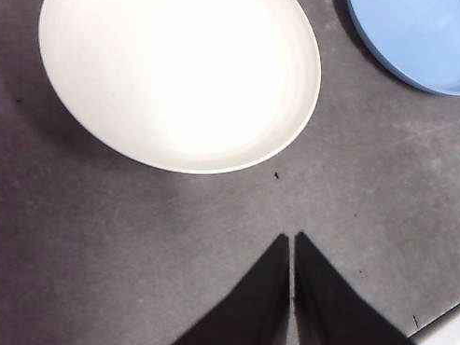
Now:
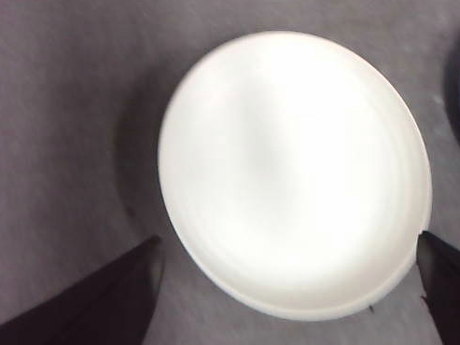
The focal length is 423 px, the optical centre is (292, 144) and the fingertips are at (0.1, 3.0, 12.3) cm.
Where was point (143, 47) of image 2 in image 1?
out of view
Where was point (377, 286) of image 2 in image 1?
[277, 148]
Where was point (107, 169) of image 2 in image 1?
out of view
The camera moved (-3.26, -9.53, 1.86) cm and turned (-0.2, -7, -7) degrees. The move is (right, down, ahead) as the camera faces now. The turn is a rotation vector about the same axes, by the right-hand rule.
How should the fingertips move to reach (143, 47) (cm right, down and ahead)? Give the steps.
Same point in image 1: out of view, so can't triangulate
Depth ≈ 31.9 cm
Right of the camera = (x - centre x) · depth / focal length = (143 - 292) · 31.9 / 423 = -11.2 cm
Down from the camera = (y - centre y) · depth / focal length = (47 - 144) · 31.9 / 423 = -7.3 cm
From the fingertips = (right, down, depth) - fingertips = (-11.2, -7.3, 31.9) - (0.1, 3.0, 12.3) = (-11.3, -10.3, 19.6) cm
Would closing now pinch that exact spot? no
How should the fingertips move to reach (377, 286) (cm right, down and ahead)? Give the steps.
Same point in image 1: (277, 148)
Lens distortion: small
Corrected for the turn = (277, 148) rotated by (0.2, 7, 7) degrees = (328, 148)
Disparity in y = 148 - 286 = -138 px
Pixels from centre = 148 - 144 = 4 px
Depth = (focal length · move down - pixels from centre · move ahead) / disparity = (423 · (-9.53) - 4 · 1.86) / (-138) = (-4031.19 - 7.44) / (-138) = -4038.63 / (-138) = 29.3 cm
Right of the camera = (x - centre x) · depth / focal length = (377 - 292) · 29.3 / 423 = 5.9 cm
Down from the camera = (y - centre y) · depth / focal length = (286 - 144) · 29.3 / 423 = 9.8 cm
From the fingertips = (right, down, depth) - fingertips = (5.9, 9.8, 29.3) - (0.1, 3.0, 12.3) = (5.8, 6.8, 17.0) cm
Would closing now pinch that exact spot? no
